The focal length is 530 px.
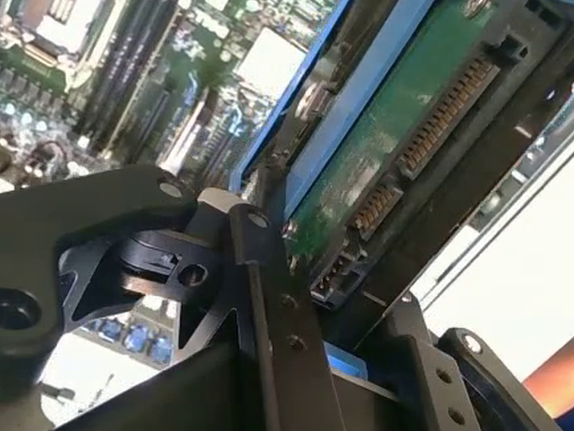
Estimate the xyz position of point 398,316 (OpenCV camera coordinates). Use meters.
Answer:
(0.025, 0.023, 0.118)

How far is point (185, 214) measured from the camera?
11.2 centimetres

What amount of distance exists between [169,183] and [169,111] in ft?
1.12

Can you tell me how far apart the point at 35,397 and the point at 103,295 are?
36mm

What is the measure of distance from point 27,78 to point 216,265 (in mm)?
386

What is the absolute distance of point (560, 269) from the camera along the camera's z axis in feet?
1.84

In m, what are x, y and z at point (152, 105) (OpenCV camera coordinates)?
(-0.111, -0.091, 0.435)

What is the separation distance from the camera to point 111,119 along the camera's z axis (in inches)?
17.25

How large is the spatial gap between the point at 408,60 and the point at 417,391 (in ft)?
0.23

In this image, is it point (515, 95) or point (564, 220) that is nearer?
point (515, 95)

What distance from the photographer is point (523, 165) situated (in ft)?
1.07

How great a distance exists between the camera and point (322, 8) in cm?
40.7

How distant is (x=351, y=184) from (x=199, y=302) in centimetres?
4.2

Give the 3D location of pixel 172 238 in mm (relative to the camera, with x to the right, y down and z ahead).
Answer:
(-24, 5, 108)

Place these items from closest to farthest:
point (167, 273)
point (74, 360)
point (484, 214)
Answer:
point (167, 273)
point (484, 214)
point (74, 360)

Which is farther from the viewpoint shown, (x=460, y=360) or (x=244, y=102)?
(x=244, y=102)

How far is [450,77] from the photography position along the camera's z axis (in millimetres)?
100

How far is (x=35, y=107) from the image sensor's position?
433 millimetres

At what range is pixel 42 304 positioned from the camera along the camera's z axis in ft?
0.23

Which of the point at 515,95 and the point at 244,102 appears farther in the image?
the point at 244,102

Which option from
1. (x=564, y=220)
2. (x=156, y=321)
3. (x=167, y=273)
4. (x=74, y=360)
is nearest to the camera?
(x=167, y=273)

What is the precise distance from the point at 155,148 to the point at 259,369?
401mm

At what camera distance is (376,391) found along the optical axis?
9.6cm
